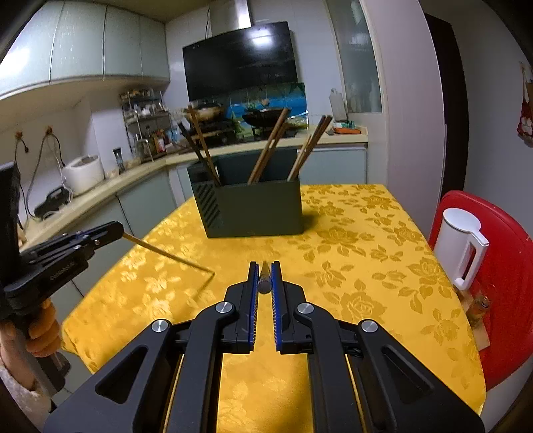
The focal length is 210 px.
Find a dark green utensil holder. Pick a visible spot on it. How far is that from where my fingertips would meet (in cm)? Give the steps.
Where the fingertips would meet: pixel (266, 275), depth ≈ 12.9 cm
Dark green utensil holder: pixel (265, 208), depth ≈ 38.2 cm
Forward = object depth - fingertip depth = 38.2 - 12.9 = 25.3 cm
Right of the fingertips ≈ 0.1 cm
Down from the fingertips ≈ -5.6 cm
Straight-line distance = √(forward² + right² + down²) = √(25.3² + 0.1² + (-5.6)²) = 25.9 cm
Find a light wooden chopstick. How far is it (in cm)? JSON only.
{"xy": [282, 118], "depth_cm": 34.6}
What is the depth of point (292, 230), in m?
0.40
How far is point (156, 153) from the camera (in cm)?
135.3
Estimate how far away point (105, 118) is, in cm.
95.9
